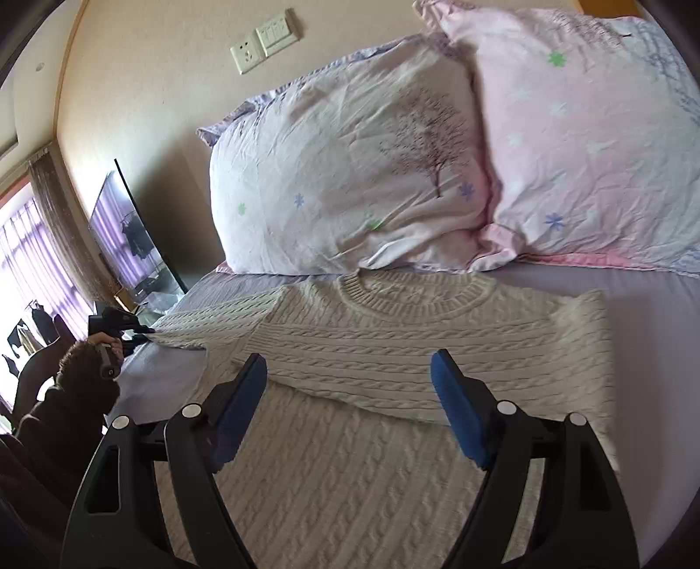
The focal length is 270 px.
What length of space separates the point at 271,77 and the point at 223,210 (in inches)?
12.10

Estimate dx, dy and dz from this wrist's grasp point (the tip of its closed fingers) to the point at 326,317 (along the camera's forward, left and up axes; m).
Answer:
(0.224, 0.031, -0.007)

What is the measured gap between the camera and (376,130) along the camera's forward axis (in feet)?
0.988

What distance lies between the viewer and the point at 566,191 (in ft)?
0.708

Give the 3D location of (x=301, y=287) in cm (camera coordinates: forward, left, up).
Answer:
(42.9, 7.7, -0.4)

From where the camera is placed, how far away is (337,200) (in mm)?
358

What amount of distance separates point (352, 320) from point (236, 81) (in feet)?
1.945

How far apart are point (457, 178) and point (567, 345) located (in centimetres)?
23.7

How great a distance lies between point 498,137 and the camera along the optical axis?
10.25 inches

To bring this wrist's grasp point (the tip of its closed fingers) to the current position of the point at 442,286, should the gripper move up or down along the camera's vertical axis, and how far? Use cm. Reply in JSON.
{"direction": "up", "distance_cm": 3.5}

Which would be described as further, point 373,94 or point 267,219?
point 267,219

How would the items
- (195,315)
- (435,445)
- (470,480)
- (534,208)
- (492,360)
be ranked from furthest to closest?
(195,315), (534,208), (492,360), (435,445), (470,480)

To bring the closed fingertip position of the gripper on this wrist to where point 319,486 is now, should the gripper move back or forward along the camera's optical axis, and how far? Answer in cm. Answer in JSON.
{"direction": "forward", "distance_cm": 4.4}

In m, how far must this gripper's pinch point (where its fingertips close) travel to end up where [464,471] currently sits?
0.131

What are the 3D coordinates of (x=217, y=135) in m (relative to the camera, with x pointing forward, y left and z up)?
(0.538, 0.328, 0.371)

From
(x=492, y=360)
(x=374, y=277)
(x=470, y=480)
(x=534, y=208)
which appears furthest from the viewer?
(x=374, y=277)

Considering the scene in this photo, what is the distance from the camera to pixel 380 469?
0.173 meters

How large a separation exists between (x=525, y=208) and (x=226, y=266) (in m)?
0.651

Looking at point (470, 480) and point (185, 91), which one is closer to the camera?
point (470, 480)

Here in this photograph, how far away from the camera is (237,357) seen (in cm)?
33.7

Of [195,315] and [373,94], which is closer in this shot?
[373,94]

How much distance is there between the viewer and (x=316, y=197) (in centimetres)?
36.6

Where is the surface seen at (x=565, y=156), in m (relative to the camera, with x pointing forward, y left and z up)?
(0.198, -0.234, 0.138)

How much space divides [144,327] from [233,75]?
616mm

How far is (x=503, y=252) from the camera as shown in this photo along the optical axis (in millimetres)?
308

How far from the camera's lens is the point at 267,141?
0.372 metres

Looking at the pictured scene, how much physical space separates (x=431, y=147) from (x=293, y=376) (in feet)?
1.042
